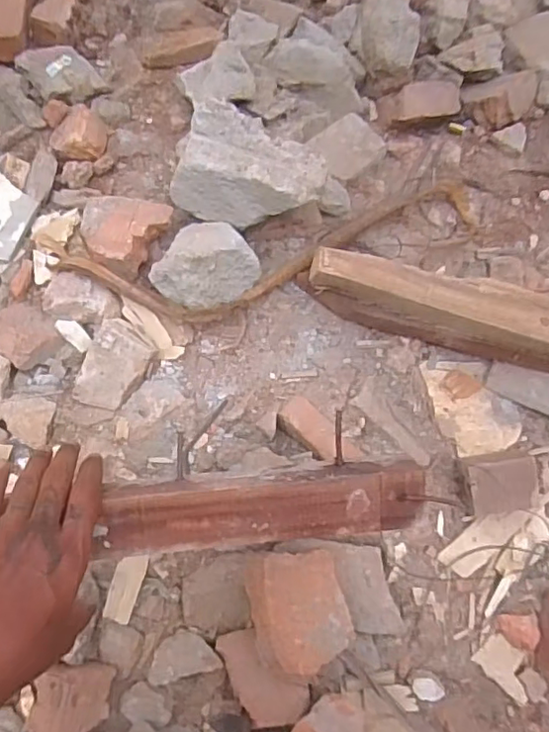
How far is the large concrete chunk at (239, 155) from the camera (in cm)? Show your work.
Opposite edges: (191, 117), (321, 191)
Actual size ≈ 16.2 cm
Apparent size = √((321 − 191)² + (191 − 117)²) = 150 px
Focal length ≈ 580 px
Depth = focal length × actual size ÷ apparent size = 580 × 16.2 ÷ 150 = 62.6 cm
